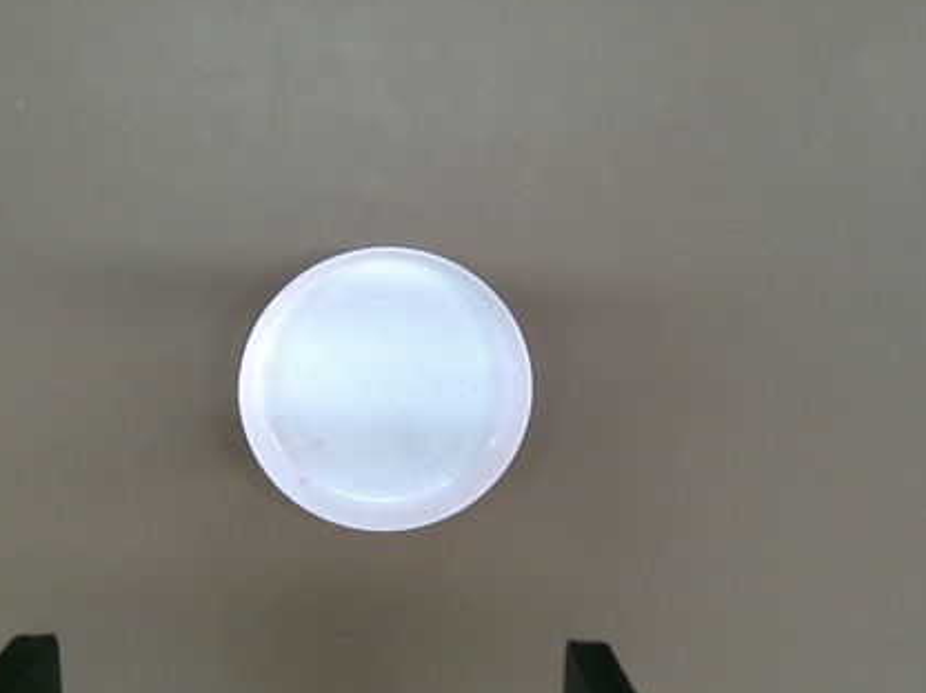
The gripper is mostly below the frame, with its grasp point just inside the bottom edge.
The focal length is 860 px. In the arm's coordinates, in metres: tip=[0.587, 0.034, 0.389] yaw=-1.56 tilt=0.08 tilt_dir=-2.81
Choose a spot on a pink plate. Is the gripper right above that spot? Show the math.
Pink plate: at (385, 385)
Where the gripper would land: (338, 327)
Error right in the picture ≈ 0.030 m
Error up in the picture ≈ -0.038 m
Picture right, in the arm's axes = (cos(yaw), sin(yaw)) = (cos(-1.56), sin(-1.56)) = (0.011, -1.000)
Picture up, in the arm's axes = (-sin(yaw), cos(yaw)) = (1.000, 0.011)
Move = error right · picture right + error up · picture up = 0.030 · (0.011, -1.000) + (-0.038) · (1.000, 0.011) = (-0.038, -0.030) m
New position = tip + move = (0.587, 0.034) + (-0.038, -0.030) = (0.549, 0.004) m
Distance to move = √((-0.038)² + (-0.030)²) = 0.048 m
Lined up (within 0.02 m)? 0.048 ≥ 0.02, so no
